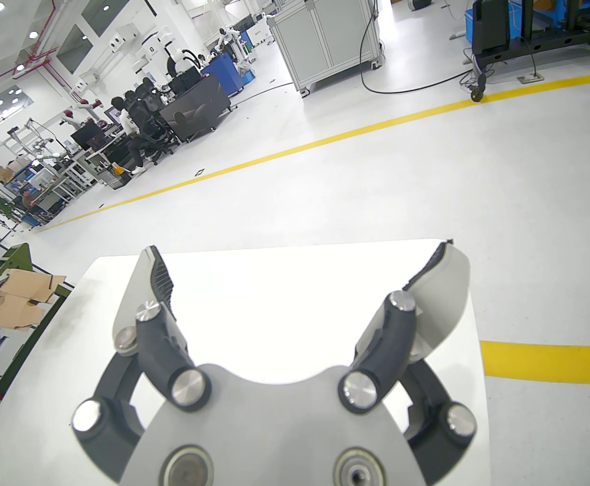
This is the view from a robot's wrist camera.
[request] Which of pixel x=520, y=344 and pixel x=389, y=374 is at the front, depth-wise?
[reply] Of pixel x=520, y=344 and pixel x=389, y=374, the shallower in depth is pixel x=389, y=374.
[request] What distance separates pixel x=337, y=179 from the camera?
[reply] Relative to the camera, pixel x=337, y=179 sits at a depth of 1112 millimetres.
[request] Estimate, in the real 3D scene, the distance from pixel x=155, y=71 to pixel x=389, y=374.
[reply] The distance of pixel x=155, y=71 from pixel x=389, y=374 is about 3330 millimetres.
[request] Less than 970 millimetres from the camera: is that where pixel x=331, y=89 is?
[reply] Nope
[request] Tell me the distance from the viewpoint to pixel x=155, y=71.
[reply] From the lens, pixel x=155, y=71 is about 2258 millimetres away.
